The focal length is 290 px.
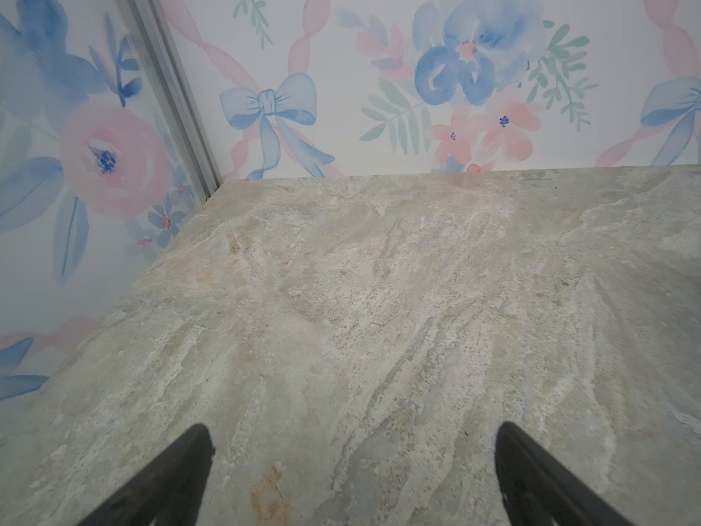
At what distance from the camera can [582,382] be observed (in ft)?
0.62

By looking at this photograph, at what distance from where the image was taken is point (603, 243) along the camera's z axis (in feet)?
0.94

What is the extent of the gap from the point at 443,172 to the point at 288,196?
0.743 ft

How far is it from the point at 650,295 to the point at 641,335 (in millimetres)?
49

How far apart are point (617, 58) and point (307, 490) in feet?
1.73

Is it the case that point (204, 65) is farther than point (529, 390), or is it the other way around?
point (204, 65)

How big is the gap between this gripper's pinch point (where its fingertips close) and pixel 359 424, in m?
0.10

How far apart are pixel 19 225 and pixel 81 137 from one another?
0.347 feet

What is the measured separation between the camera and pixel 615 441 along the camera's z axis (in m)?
0.16

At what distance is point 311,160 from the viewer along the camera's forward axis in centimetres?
46.5

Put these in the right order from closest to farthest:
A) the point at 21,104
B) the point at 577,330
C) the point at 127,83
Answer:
the point at 577,330, the point at 21,104, the point at 127,83

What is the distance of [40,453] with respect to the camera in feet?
0.61

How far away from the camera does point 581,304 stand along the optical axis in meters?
0.23

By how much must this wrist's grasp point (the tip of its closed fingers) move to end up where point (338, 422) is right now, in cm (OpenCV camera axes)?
(-0.8, 4.2, 9.1)

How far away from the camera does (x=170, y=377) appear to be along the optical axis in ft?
0.72

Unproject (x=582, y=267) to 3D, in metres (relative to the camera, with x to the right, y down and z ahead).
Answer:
(0.212, 0.004, 0.266)

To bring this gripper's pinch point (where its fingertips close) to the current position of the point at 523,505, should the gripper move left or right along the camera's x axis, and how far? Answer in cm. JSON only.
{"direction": "right", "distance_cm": 4.7}

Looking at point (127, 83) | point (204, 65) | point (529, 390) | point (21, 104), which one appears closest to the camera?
point (529, 390)

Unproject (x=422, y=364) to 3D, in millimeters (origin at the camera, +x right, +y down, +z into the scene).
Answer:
(51, 68, 209)

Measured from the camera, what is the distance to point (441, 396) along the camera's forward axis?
19.0cm

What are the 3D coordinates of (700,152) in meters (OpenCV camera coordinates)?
(0.477, -0.140, 0.396)

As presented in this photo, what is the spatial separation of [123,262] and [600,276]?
50.5 cm

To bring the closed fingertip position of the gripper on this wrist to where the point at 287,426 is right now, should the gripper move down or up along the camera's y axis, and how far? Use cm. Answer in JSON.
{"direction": "down", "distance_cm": 4.4}

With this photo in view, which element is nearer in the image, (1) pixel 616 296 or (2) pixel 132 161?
(1) pixel 616 296

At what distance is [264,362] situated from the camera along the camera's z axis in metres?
0.22

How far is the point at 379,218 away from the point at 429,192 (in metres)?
0.09

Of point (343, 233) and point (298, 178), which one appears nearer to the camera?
point (343, 233)
